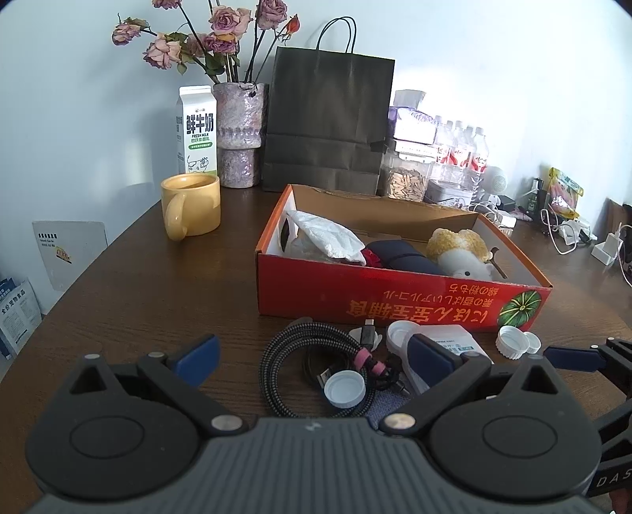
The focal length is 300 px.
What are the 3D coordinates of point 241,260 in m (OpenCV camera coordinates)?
(-0.096, -0.004, 0.380)

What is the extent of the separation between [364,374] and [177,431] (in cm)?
18.5

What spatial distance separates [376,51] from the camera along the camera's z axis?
569 millimetres

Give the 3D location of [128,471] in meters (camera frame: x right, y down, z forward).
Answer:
(-0.035, 0.039, 0.037)

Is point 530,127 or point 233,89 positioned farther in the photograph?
point 530,127

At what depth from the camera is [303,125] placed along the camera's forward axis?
576mm

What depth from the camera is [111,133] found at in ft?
2.116

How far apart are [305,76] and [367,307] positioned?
50.4 centimetres

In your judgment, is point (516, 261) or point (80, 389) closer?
point (80, 389)

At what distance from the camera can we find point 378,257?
35.2 cm

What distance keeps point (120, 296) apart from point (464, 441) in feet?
1.153

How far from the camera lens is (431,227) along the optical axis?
18.35 inches

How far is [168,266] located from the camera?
0.352 metres

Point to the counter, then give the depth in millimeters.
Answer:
(119, 277), 317 millimeters

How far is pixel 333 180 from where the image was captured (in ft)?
2.070

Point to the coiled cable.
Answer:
[308, 356]

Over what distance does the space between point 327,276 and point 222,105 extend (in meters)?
0.482

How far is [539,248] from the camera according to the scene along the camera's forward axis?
1.805 ft

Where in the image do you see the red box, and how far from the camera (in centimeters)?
(395, 295), 26.5 centimeters

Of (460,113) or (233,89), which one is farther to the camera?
(460,113)
